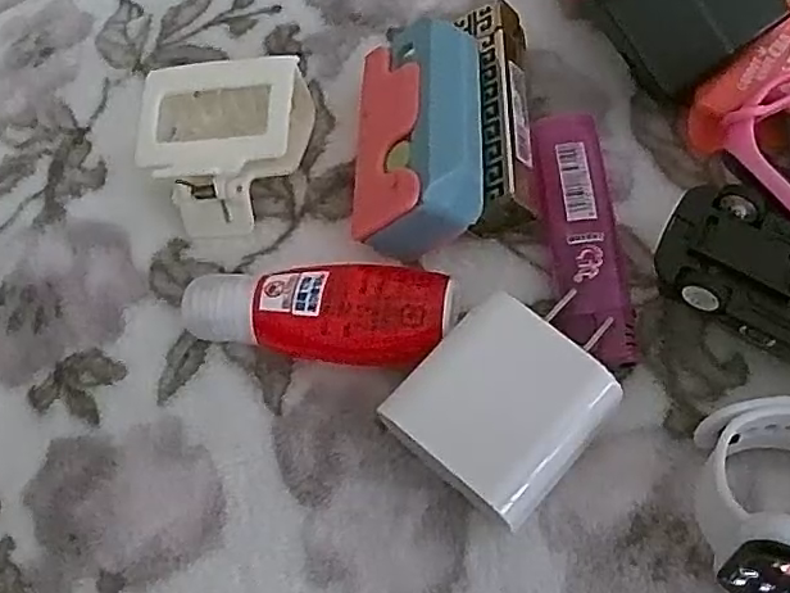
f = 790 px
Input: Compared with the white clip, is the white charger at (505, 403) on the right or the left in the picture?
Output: Right
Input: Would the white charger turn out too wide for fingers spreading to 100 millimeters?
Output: No
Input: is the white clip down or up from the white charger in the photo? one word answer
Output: Up
